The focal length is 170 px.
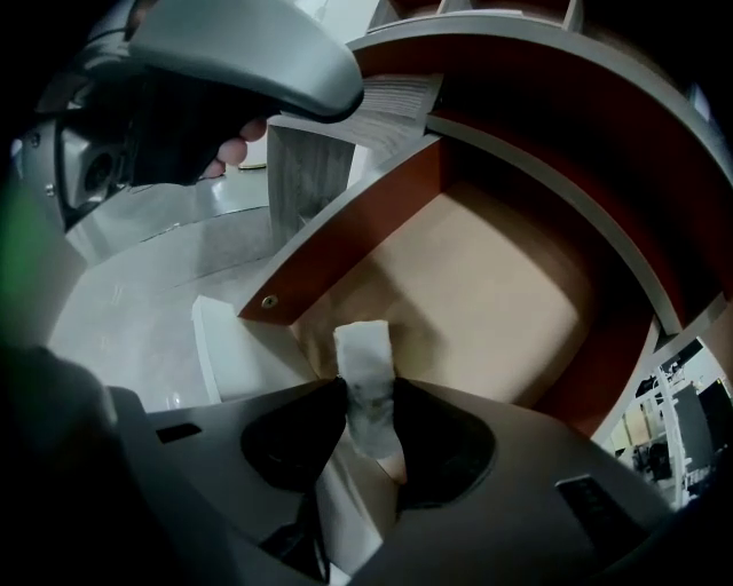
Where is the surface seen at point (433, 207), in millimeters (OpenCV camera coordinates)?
(57, -77, 141)

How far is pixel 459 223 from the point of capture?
0.426 ft

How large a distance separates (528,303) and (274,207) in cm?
76.9

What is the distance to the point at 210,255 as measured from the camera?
61.5 centimetres

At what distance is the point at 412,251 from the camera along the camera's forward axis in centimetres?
13.7

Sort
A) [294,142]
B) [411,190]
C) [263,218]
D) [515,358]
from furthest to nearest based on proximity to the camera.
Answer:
1. [263,218]
2. [294,142]
3. [411,190]
4. [515,358]

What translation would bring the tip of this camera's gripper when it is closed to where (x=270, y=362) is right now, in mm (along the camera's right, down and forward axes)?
(-61, -5, 0)

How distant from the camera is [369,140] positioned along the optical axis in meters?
0.138

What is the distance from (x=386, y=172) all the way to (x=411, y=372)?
0.448 ft

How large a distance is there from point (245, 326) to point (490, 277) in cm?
18.2

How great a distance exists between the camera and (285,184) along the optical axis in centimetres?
55.3

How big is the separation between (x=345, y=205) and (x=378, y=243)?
5.3 centimetres

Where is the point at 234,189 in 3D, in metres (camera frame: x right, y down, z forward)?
(-0.738, -0.571, 0.722)

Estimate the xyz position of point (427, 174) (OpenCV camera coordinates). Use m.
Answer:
(0.045, -0.092, 0.115)

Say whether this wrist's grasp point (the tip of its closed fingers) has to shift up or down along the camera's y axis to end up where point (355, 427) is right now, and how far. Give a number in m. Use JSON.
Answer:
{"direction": "down", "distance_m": 0.034}

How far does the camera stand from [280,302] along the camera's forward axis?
0.405 ft

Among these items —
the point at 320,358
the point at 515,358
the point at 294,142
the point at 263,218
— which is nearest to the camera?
the point at 515,358

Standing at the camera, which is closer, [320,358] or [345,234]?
[345,234]

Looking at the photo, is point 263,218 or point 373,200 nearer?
point 373,200

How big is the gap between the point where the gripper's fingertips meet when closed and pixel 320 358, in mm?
49

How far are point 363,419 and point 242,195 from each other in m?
1.035

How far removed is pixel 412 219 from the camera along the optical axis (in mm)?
144

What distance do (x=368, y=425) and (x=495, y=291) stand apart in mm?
127

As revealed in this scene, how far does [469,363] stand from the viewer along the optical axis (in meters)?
0.105

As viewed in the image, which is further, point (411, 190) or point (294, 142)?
point (294, 142)

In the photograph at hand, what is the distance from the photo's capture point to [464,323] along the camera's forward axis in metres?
0.112

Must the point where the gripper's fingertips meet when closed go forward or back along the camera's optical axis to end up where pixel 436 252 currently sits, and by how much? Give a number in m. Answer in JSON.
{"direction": "forward", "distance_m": 0.024}
